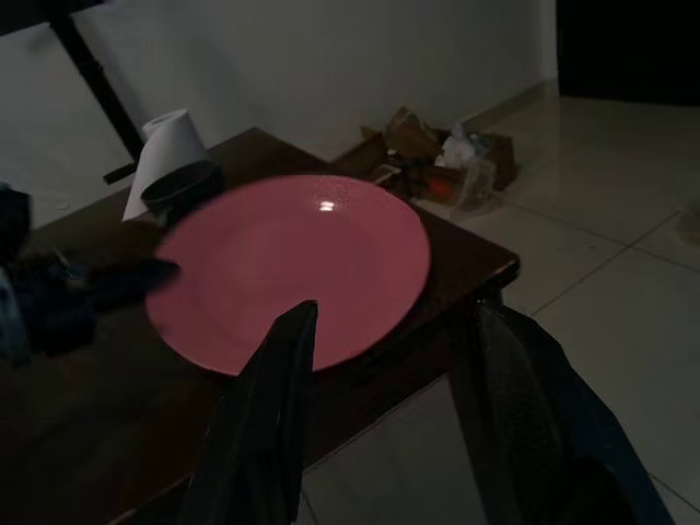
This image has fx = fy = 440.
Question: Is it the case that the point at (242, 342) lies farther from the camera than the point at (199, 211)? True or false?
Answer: False.

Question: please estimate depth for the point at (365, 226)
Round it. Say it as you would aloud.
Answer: Thirty-eight centimetres.

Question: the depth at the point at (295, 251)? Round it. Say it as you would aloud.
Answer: Thirty-eight centimetres.

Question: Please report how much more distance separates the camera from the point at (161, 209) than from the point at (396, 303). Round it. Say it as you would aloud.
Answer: Fifteen centimetres.

